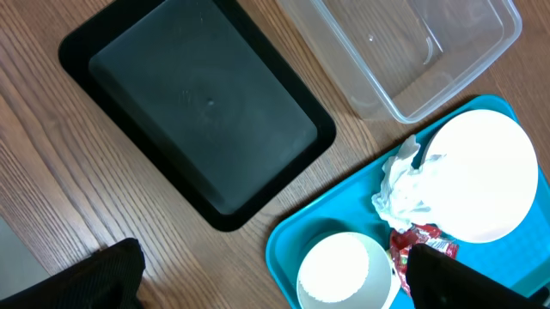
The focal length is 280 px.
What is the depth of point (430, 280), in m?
0.082
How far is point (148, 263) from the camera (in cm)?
33.8
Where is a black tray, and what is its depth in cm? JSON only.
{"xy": [229, 142], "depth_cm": 35.0}
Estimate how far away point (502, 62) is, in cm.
41.4
